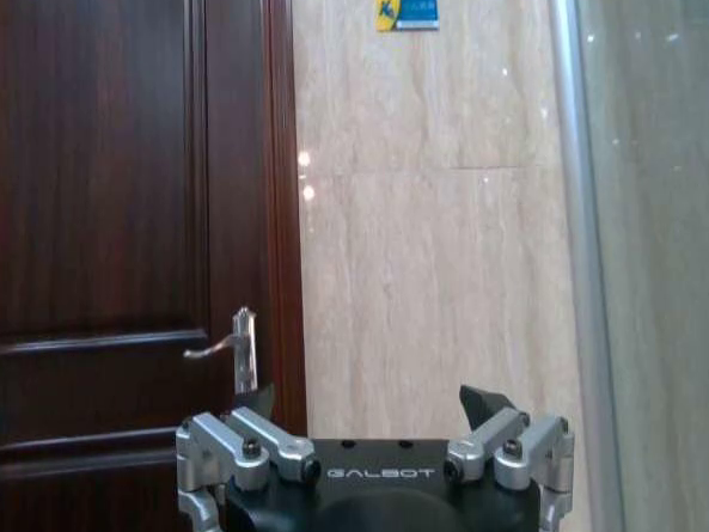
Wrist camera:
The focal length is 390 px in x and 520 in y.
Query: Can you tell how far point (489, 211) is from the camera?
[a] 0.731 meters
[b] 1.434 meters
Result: a
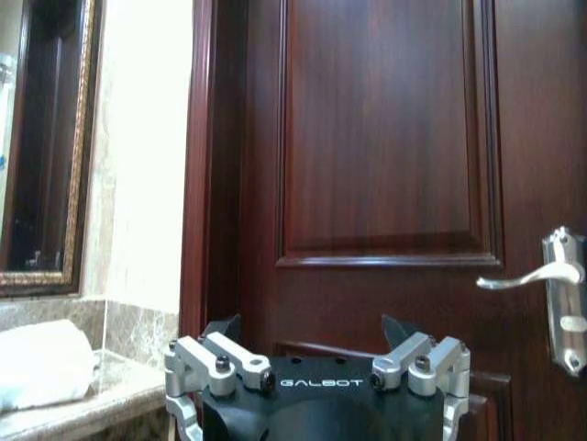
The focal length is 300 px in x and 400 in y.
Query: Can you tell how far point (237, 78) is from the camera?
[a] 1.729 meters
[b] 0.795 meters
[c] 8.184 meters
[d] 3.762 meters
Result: b
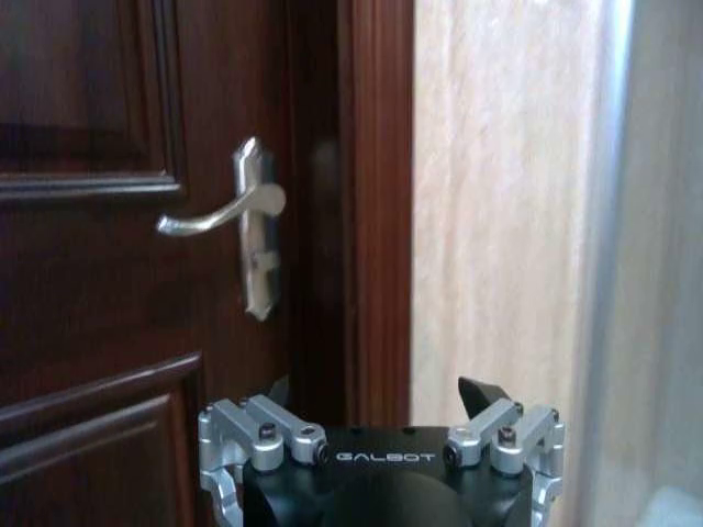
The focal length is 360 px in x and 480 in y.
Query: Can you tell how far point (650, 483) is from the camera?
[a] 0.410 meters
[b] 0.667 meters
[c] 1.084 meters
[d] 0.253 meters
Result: b
